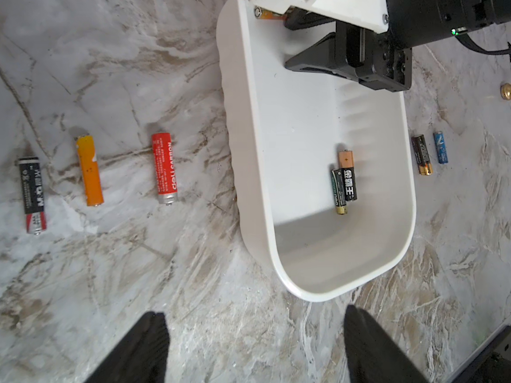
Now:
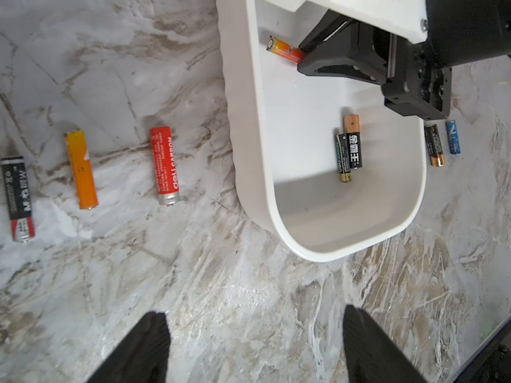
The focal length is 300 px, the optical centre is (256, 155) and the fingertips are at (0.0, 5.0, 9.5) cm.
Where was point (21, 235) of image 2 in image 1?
[34, 228]
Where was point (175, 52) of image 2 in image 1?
[175, 66]
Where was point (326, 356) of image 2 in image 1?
[317, 355]
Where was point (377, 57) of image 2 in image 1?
[348, 66]
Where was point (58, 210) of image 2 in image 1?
[68, 207]
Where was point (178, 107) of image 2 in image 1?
[178, 116]
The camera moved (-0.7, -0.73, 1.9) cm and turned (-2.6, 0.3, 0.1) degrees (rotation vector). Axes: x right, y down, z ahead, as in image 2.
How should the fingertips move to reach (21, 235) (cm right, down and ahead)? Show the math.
Match in image 1: (34, 228)
Lens distortion: small
With the camera's turn undone = (34, 228) rotated by (2.6, -0.3, -0.1) degrees = (34, 214)
Disparity in y = 214 - 235 = -21 px
Pixels from centre = 214 - 155 = 59 px
Depth = (focal length × move down - pixels from centre × move ahead) / disparity = (300 × (-0.73) - 59 × 1.9) / (-21) = (-219 - 112.1) / (-21) = -331.1 / (-21) = 15.8 cm
Right of the camera ≈ -12.4 cm
Down from the camera ≈ 3.9 cm
From the fingertips = (right, down, depth) - fingertips = (-12.4, 3.9, 15.8) - (0.0, 5.0, 9.5) = (-12.4, -1.1, 6.3) cm
Between the fingers? no
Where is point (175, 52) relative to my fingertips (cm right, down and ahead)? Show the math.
Match in image 1: (175, 66)
Lens distortion: small
With the camera's turn undone = (175, 66) rotated by (2.6, -0.3, -0.1) degrees = (172, 51)
Disparity in x = 172 - 175 = -3 px, too small to triangulate
Depth ≈ 21.4 cm
Right of the camera ≈ -5.8 cm
Down from the camera ≈ -6.9 cm
From the fingertips = (right, down, depth) - fingertips = (-5.8, -6.9, 21.4) - (0.0, 5.0, 9.5) = (-5.8, -11.9, 11.9) cm
Between the fingers? no
